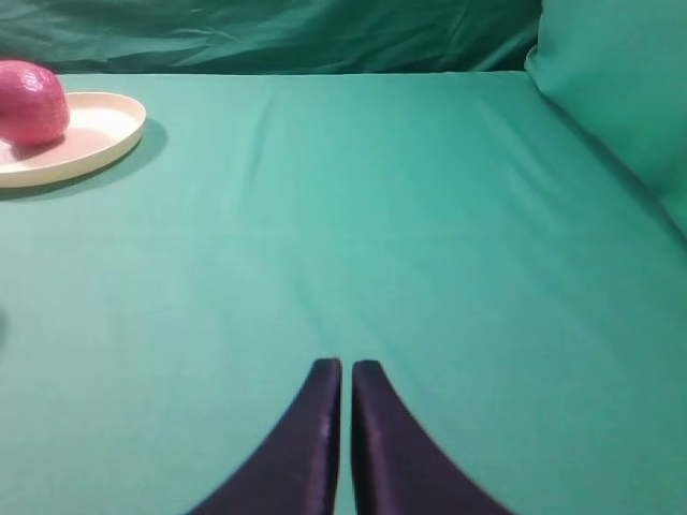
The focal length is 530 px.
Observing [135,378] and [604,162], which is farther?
[604,162]

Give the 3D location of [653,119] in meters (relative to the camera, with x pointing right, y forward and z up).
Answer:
(0.230, 0.396, 0.096)

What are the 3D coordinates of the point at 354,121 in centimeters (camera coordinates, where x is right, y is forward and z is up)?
(1.3, 56.2, 13.5)

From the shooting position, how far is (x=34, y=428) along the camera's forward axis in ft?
0.897

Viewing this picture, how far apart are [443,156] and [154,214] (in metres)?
0.262

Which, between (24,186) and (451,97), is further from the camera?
(451,97)

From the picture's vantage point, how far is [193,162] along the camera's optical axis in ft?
1.637

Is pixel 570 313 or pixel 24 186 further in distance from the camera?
pixel 24 186

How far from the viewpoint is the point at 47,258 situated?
388 millimetres

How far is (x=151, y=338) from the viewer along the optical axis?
32.1cm

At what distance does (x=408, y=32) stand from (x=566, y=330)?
49.5cm

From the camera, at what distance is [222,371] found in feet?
0.980

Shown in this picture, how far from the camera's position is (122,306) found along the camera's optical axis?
1.128 feet

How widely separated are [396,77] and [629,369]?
47.3cm

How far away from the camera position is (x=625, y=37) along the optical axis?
0.425 metres

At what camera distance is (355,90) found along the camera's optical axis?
24.83 inches

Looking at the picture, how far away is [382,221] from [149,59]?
1.599 ft

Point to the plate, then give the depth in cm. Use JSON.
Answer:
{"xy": [102, 134], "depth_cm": 54.5}
